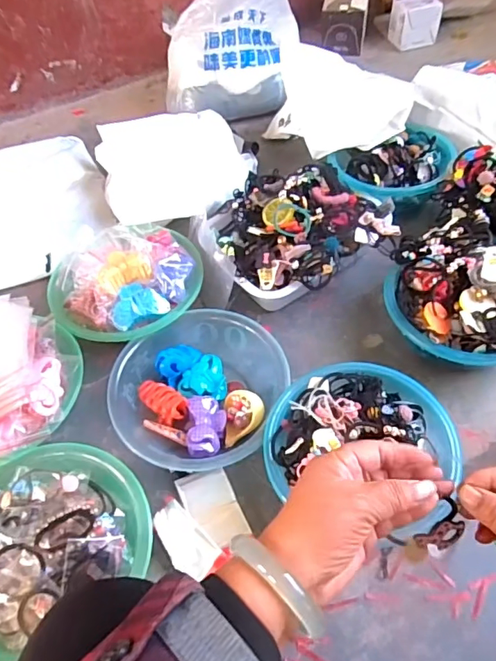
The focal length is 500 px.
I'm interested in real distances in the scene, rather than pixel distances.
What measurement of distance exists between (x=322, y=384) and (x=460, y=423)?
0.665ft

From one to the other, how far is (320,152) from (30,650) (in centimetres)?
87.6

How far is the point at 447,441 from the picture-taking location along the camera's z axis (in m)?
0.600

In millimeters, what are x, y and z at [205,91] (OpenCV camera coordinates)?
(-95, -528, 1110)

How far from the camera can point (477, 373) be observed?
73.9cm

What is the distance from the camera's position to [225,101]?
1116mm

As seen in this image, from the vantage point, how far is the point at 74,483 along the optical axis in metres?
0.609

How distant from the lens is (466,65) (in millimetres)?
1021

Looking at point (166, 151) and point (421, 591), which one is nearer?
point (421, 591)

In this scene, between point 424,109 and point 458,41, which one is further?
point 458,41

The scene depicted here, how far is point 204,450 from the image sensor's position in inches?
25.74

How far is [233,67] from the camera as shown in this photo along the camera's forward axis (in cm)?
107.8

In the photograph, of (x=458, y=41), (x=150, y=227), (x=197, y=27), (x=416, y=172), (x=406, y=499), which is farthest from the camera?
(x=458, y=41)

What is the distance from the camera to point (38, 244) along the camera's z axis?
2.924 ft

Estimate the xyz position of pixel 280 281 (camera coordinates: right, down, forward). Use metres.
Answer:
(0.049, -0.074, 0.760)

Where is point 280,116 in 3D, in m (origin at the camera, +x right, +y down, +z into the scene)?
(0.069, -0.450, 1.051)

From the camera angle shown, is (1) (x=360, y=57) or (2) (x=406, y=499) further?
(1) (x=360, y=57)

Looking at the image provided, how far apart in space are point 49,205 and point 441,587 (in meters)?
0.908

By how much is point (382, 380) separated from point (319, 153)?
0.507 m

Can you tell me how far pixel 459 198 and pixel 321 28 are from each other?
0.735 metres

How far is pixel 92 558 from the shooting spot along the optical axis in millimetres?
548

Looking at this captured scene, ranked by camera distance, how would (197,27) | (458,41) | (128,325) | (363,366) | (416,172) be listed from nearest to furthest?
(363,366) < (128,325) < (416,172) < (197,27) < (458,41)

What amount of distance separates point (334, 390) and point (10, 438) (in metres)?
0.418
